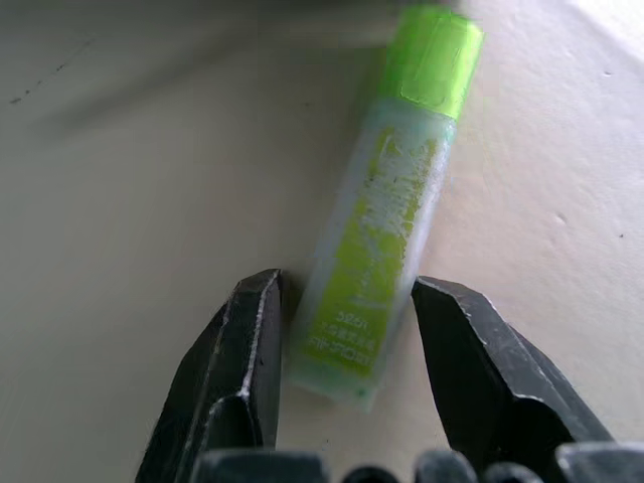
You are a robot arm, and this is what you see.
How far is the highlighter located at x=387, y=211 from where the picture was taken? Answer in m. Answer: 0.09
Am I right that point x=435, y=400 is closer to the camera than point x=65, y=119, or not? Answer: yes
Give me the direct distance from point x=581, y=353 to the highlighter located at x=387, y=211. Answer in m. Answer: 0.06
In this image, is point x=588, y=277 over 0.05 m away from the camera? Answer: yes
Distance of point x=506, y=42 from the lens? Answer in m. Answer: 0.12
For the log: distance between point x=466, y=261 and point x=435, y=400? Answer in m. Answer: 0.04
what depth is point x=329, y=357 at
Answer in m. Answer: 0.09
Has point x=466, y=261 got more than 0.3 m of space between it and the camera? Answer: no
